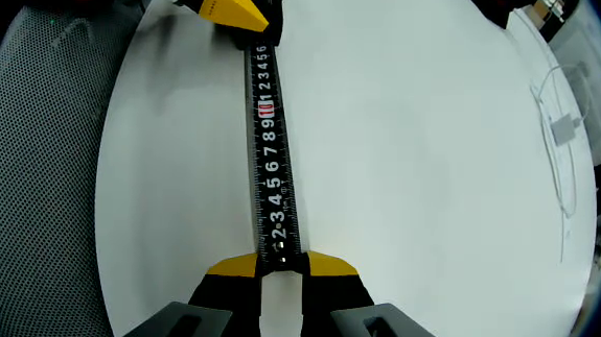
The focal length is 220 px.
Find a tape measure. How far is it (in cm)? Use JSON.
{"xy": [274, 203], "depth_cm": 11.3}
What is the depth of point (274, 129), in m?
0.130
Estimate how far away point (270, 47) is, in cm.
16.3
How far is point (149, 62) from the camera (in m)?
0.180
